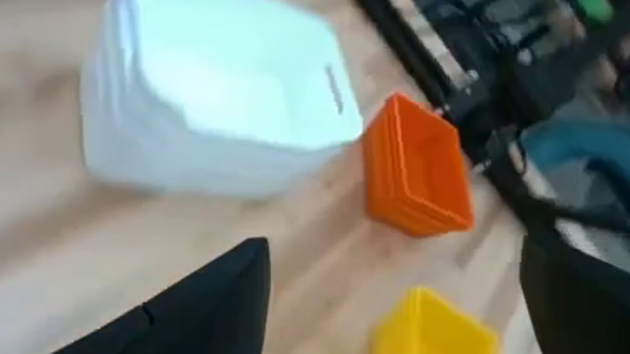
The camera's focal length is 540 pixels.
Judged by distance to the camera, the orange basket at <431, 167> versus the white basket at <219, 111> is farther.
From the camera's view, relative to the white basket at <219, 111>, the orange basket at <431, 167> is on the right.
Vertical direction in the photo, the orange basket at <431, 167> to the white basket at <219, 111>: up.
